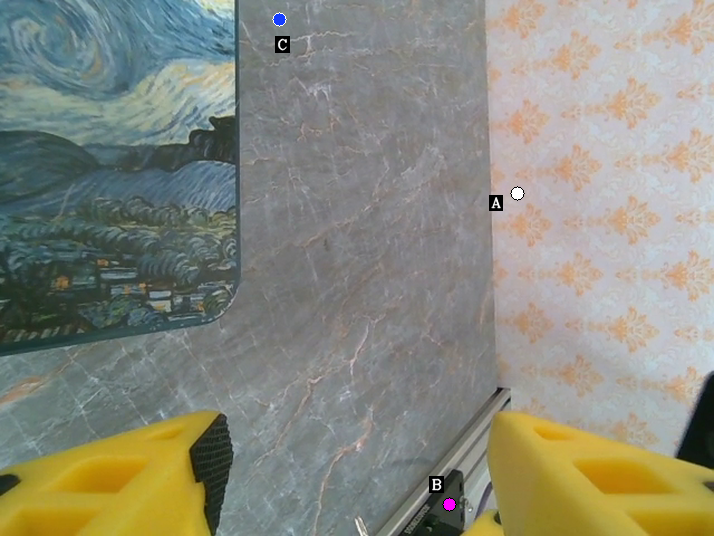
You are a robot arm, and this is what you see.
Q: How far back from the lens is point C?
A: 26 centimeters
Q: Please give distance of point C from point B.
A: 45 centimeters
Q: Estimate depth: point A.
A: 62 centimeters
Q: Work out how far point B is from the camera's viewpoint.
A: 44 centimeters
